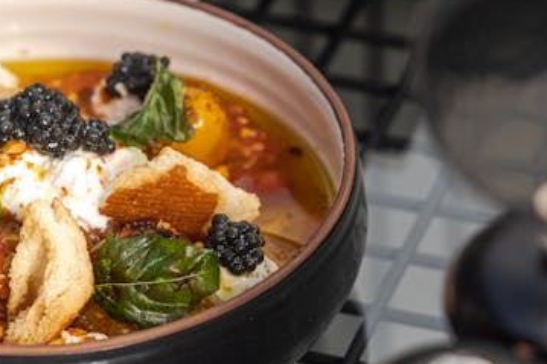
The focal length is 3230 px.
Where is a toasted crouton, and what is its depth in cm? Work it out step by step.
Location: (179, 194)
Edge pixels: (111, 189), (259, 201)
Size in the image = sqrt((259 - 111)^2 + (201 - 189)^2) = 148 px
Actual size ≈ 4.9 cm
Distance = focal length * actual size / size in the image = 3230 * 4.9 / 148 = 106.9 cm
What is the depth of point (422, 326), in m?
1.09
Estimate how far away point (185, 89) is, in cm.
114.4
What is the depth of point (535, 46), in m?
0.77
